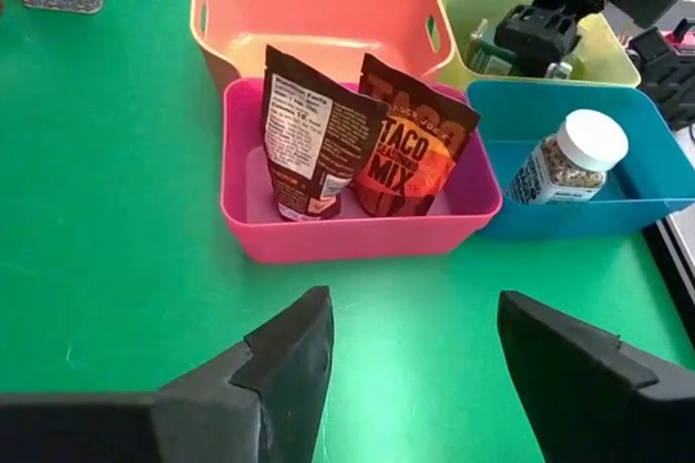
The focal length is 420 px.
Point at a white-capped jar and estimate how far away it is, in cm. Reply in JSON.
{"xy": [574, 156], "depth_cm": 27.5}
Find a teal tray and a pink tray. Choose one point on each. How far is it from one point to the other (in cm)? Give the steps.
Teal tray: at (608, 207), depth ≈ 31.6 cm
Pink tray: at (349, 233), depth ≈ 27.1 cm
Gap in the image plane ≈ 19.4 cm
Depth gap = 31.6 − 27.1 = 4.5 cm
Distance = √(gap in the image plane² + depth gap²) = √(19.4² + 4.5²) = 19.9 cm
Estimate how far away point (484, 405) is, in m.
0.282
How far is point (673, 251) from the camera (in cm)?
36.1
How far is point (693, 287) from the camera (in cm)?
34.6
